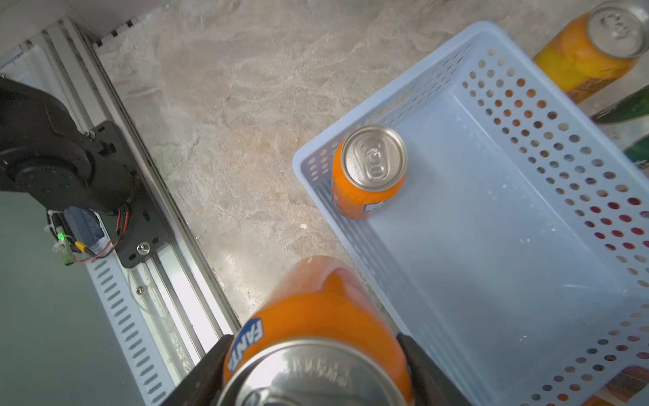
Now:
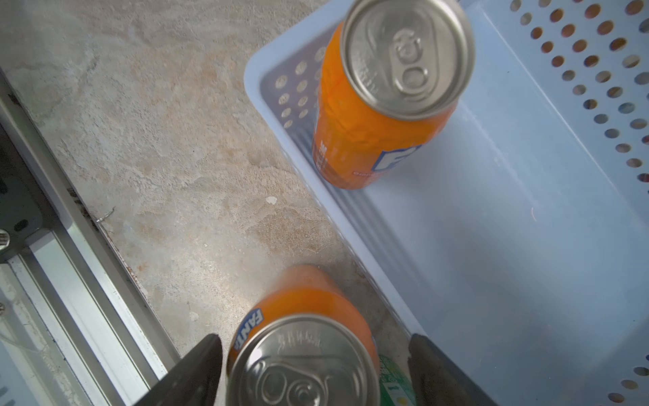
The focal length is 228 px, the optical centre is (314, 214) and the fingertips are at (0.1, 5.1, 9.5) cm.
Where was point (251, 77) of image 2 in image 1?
[295, 163]
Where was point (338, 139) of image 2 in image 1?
[342, 196]
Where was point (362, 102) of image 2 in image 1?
[350, 183]
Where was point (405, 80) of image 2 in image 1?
[372, 172]
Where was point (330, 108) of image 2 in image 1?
[336, 182]
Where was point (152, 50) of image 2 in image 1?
[231, 131]
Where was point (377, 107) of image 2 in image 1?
[358, 185]
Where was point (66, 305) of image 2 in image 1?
[175, 290]
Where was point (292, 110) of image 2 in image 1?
[318, 171]
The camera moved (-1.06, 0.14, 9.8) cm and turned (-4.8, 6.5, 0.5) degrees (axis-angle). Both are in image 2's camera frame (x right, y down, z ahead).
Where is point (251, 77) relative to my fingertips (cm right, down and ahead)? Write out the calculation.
In image 1: (295, 163)
Lens distortion: small
Corrected for the turn = (295, 163) rotated by (4.8, -6.5, -0.5) degrees = (267, 142)
Parallax in y = 142 - 77 = 65 px
Pixels from centre = 142 - 214 = -72 px
Depth = (focal length · move down - pixels from centre · move ahead) / parallax = (228 · 0.14 - (-72) · 9.8) / 65 = (31.92 - (-705.6)) / 65 = 737.52 / 65 = 11.3 cm
Right of the camera ≈ -3.2 cm
Down from the camera ≈ -6.3 cm
From the fingertips = (right, down, depth) - fingertips = (-3.2, -6.3, 11.3) - (0.1, 5.1, 9.5) = (-3.3, -11.4, 1.8) cm
Would the fingertips close on that exact spot? no
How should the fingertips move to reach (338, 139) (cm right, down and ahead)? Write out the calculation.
In image 1: (342, 196)
Lens distortion: small, but non-square pixels can throw off triangulation
Depth by eye ≈ 11.6 cm
Right of the camera ≈ 1.2 cm
Down from the camera ≈ -3.5 cm
From the fingertips = (right, down, depth) - fingertips = (1.2, -3.5, 11.6) - (0.1, 5.1, 9.5) = (1.1, -8.6, 2.1) cm
Would the fingertips close on that exact spot? no
